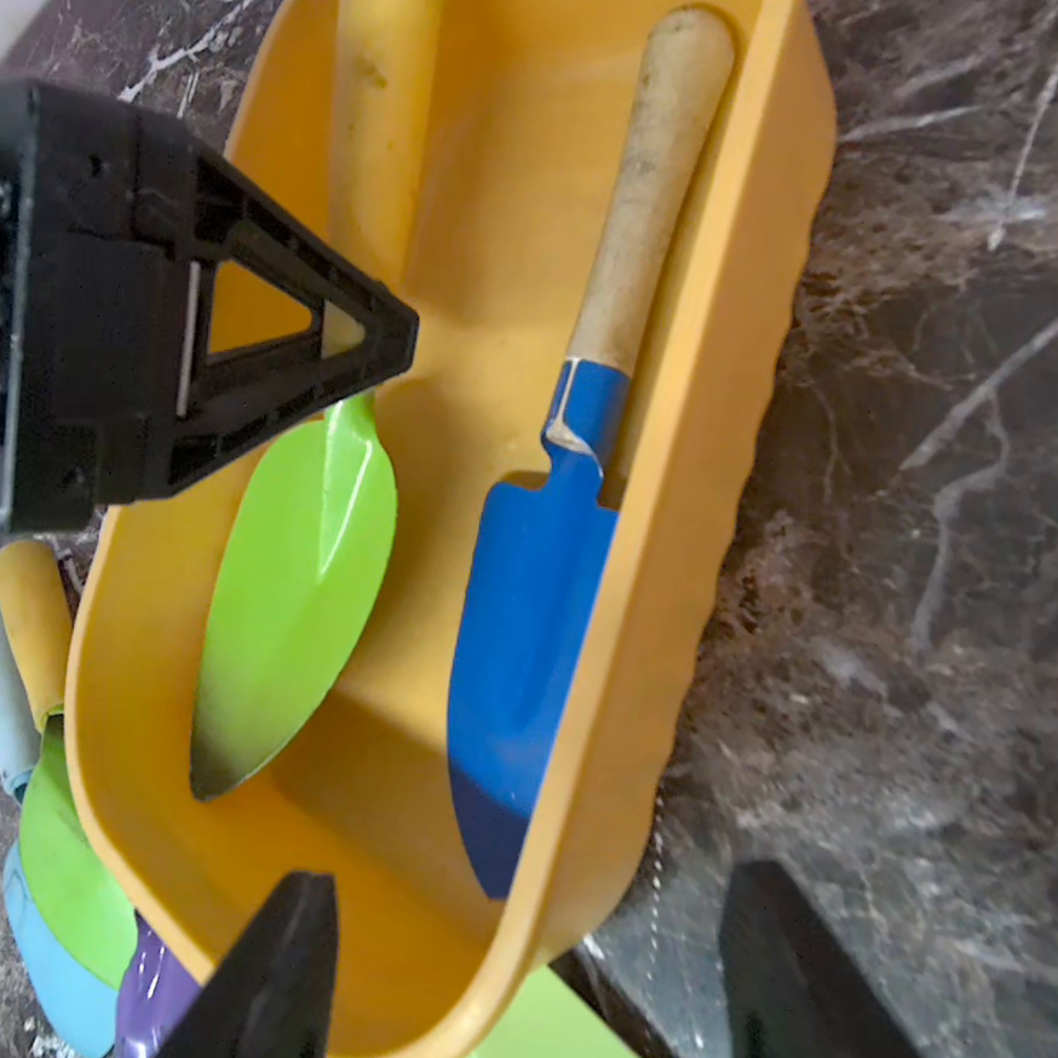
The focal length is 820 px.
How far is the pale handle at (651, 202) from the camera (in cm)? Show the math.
True span ≈ 8.5 cm
Endpoints: (610, 366), (700, 9)
Apparent span = √((700 − 610)² + (366 − 9)²) = 368 px
Depth = focal length × true span / apparent span = 820 × 8.5 / 368 = 18.9 cm
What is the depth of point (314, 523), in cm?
21.8
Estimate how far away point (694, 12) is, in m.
0.201
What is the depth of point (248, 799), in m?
0.225
